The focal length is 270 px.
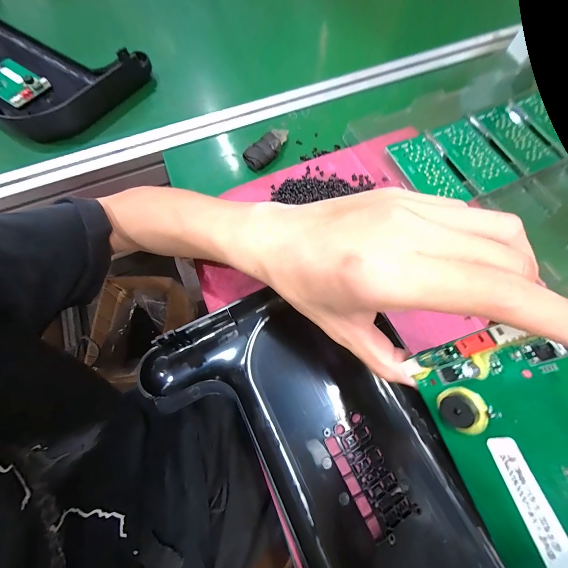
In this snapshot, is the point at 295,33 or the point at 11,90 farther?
the point at 295,33

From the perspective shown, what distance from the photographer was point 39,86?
1.335 feet

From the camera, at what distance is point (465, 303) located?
0.308 feet

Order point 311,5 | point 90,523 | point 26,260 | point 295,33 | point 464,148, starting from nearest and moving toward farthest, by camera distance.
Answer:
point 26,260 < point 90,523 < point 464,148 < point 311,5 < point 295,33

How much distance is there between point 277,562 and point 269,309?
51.9 centimetres

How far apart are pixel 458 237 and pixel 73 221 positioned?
0.932 ft

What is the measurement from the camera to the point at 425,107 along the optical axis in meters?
0.364

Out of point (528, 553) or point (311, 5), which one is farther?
point (311, 5)

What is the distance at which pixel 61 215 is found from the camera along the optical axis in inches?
9.32

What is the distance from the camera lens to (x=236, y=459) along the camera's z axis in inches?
15.23

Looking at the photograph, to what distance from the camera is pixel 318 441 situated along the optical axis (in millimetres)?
232

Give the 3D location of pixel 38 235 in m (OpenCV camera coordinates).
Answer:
(-0.196, -0.039, 0.217)

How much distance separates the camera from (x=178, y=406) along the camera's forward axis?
22.8cm

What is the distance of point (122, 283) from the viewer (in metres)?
0.884

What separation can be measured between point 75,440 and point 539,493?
0.347 m

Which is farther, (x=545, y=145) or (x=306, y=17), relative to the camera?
(x=306, y=17)

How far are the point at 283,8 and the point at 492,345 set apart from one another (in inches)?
49.53

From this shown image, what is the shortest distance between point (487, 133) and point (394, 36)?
41.83 inches

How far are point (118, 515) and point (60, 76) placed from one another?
641 millimetres

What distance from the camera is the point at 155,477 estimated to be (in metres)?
0.333

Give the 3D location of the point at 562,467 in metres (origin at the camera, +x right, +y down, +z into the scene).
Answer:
(0.101, 0.066, 0.098)

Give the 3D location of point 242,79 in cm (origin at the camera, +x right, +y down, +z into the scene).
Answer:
(-17.5, -86.3, 114.5)

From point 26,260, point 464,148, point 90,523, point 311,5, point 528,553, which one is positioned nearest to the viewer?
point 528,553
